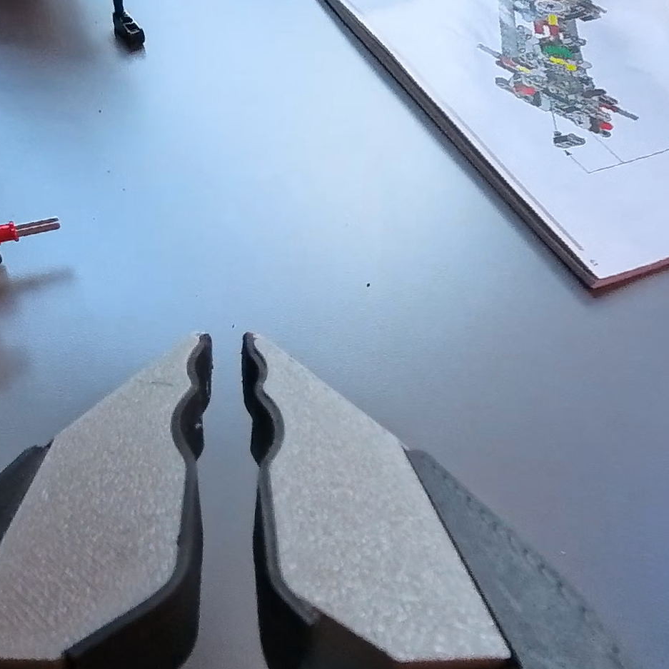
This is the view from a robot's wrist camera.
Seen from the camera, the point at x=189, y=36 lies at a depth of 305 millimeters.
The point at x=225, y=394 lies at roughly 190 millimeters from the camera.
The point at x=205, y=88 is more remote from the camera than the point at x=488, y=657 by 217 millimeters.
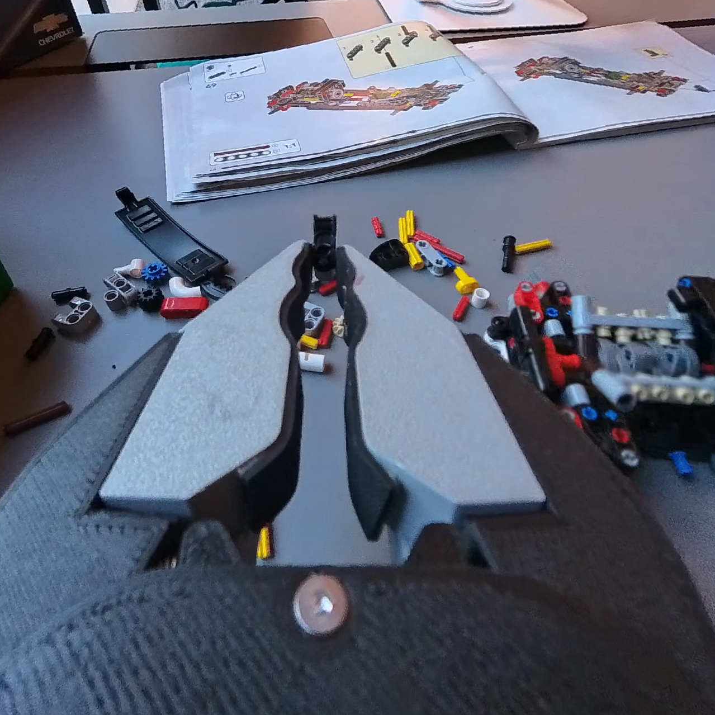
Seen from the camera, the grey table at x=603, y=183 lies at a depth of 305 millimeters.
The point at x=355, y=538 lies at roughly 174 millimeters from the camera.
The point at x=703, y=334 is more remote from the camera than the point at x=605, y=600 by 122 millimeters.
